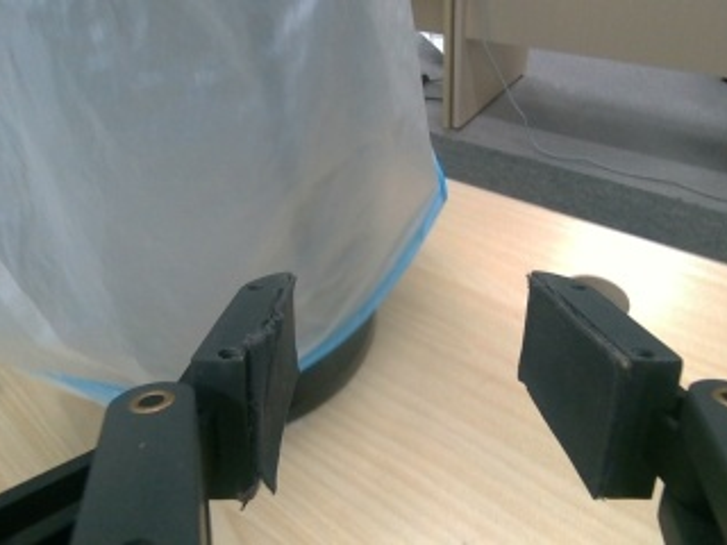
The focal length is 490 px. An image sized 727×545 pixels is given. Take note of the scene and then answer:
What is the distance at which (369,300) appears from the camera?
0.265 m

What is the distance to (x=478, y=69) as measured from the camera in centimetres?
180.1

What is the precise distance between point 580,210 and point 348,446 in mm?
1360

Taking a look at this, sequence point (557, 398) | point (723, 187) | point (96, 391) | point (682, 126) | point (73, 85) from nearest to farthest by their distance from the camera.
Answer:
1. point (557, 398)
2. point (73, 85)
3. point (96, 391)
4. point (723, 187)
5. point (682, 126)

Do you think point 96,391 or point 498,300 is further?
point 498,300

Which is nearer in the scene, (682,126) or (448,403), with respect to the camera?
(448,403)

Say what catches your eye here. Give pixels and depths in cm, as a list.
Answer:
- bag [135, 171]: 14.5 cm

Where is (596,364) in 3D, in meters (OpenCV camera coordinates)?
(0.036, 0.014, 0.076)

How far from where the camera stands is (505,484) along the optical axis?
0.269 metres

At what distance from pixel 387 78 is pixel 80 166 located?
4.48 inches

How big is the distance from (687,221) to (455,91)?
85.2 cm

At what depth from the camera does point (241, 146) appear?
0.156m

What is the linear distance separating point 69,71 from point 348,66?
0.287ft

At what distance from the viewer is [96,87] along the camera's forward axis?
12.7cm

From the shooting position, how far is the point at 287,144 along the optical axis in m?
0.166

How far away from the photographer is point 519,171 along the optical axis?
63.57 inches

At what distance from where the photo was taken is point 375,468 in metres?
0.282

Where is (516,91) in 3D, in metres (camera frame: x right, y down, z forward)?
(0.619, -0.729, 1.987)
